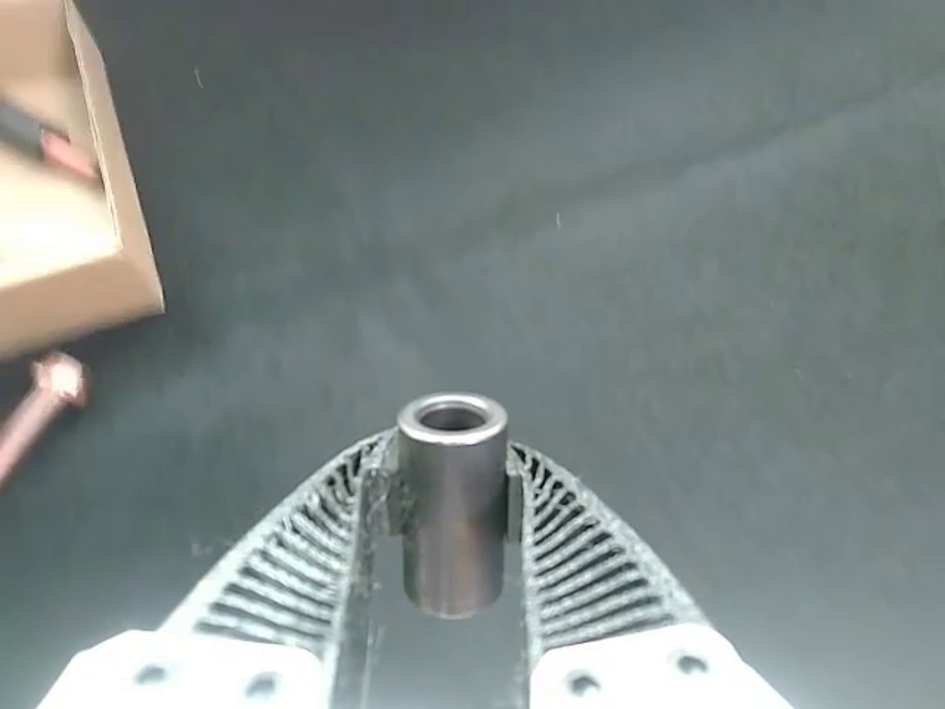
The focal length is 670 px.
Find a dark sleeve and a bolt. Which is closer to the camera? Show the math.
Dark sleeve: pixel (454, 504), depth ≈ 11.4 cm
Bolt: pixel (37, 406), depth ≈ 25.2 cm
Compare the depths: 11.4 < 25.2
Closer: dark sleeve
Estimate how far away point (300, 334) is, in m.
0.278
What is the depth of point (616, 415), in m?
0.263
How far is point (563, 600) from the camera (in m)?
0.089
